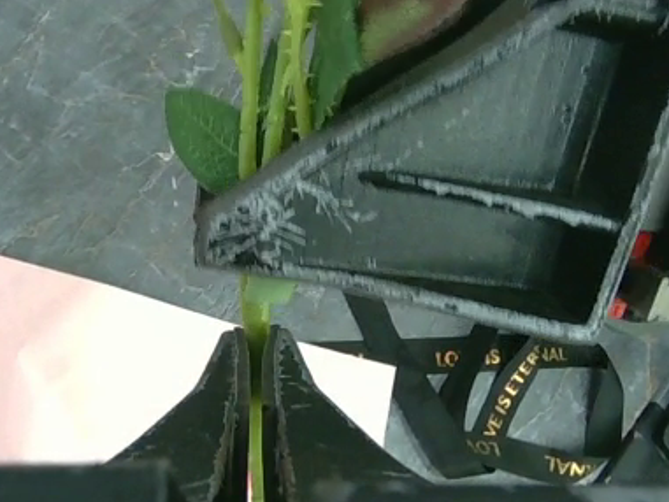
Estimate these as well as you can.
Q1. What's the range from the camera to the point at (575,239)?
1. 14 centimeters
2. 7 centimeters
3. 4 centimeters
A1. 1. 14 centimeters

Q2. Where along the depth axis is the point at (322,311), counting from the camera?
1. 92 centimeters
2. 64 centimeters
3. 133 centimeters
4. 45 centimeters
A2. 4. 45 centimeters

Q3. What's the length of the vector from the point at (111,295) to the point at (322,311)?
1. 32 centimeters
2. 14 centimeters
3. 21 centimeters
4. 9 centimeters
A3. 2. 14 centimeters

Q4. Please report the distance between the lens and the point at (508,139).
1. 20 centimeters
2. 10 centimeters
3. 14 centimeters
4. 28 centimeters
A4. 3. 14 centimeters

